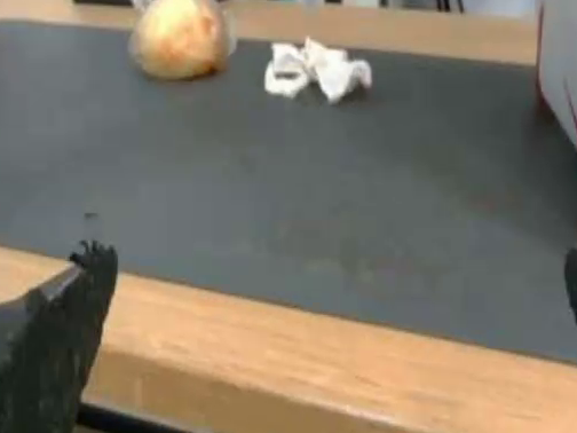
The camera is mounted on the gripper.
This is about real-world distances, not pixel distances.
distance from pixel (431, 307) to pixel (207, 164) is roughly 17.9 centimeters
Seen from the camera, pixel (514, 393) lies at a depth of 21.7 centimeters.
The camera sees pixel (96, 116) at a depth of 45.4 centimeters.
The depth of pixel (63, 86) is 51.2 centimeters.
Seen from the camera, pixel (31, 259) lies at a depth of 29.6 centimeters.
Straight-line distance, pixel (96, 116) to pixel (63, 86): 8.0 centimeters.
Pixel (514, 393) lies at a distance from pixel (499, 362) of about 1.5 centimeters.
